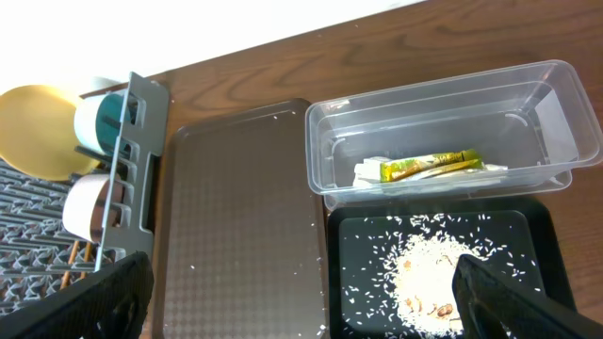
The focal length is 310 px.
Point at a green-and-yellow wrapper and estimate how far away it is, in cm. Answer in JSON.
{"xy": [399, 169], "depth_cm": 42.7}
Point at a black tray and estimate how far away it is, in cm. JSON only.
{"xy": [529, 238], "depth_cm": 38.2}
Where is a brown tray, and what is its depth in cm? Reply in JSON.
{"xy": [241, 283], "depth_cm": 47.7}
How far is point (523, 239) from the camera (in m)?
0.384
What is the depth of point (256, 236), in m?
0.496
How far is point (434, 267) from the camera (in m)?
0.403
